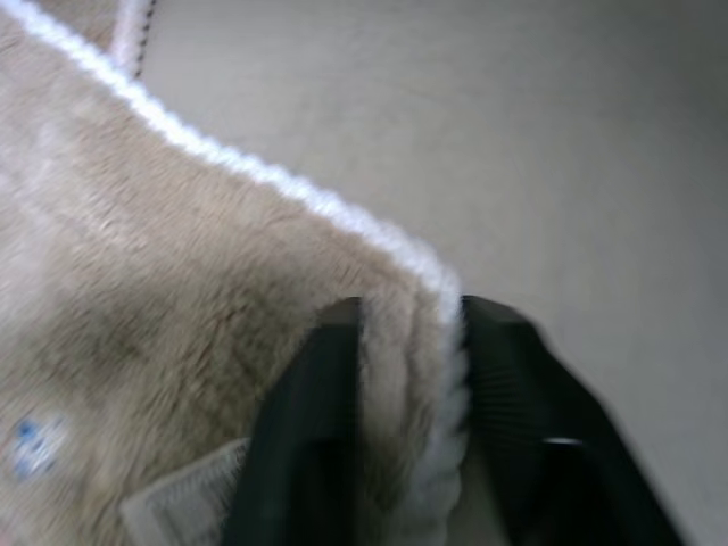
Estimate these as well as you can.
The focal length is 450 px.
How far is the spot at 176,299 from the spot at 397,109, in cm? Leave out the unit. 7.9
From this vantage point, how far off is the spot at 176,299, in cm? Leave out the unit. 10.1
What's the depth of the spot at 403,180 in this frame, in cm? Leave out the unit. 11.4
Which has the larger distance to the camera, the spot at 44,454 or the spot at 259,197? spot at 259,197
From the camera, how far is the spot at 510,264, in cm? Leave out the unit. 10.2
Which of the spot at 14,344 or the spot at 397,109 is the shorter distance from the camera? spot at 14,344
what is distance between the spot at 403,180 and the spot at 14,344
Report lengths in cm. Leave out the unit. 9.8
